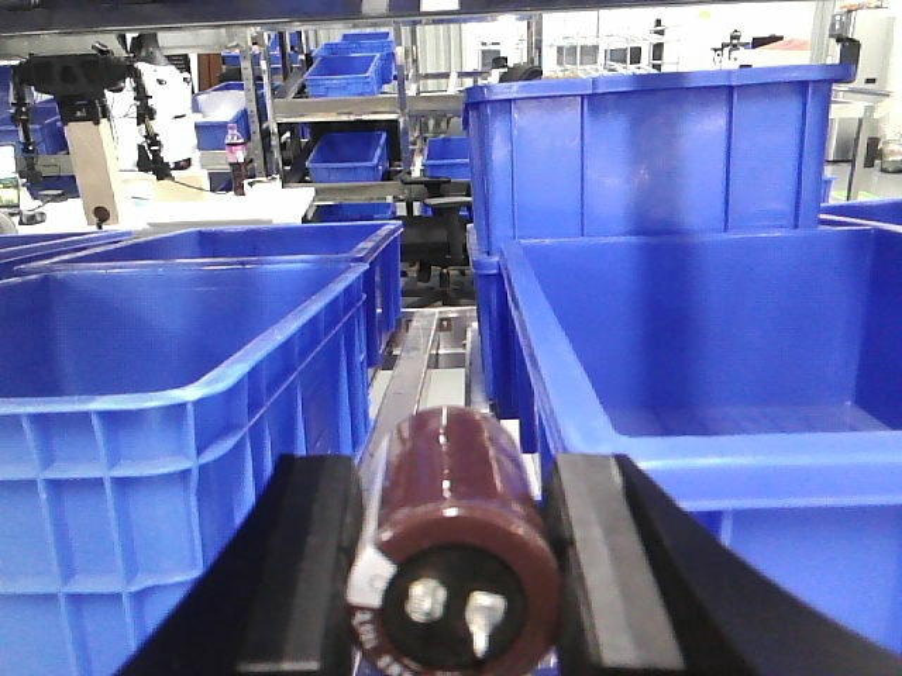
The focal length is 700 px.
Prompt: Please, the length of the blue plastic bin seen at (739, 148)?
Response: 33.0 centimeters

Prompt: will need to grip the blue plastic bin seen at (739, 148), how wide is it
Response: 14.6 centimeters

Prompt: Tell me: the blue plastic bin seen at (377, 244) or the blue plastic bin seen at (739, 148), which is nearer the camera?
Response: the blue plastic bin seen at (739, 148)

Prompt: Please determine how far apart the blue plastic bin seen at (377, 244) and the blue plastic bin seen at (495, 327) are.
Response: 19.7 centimeters

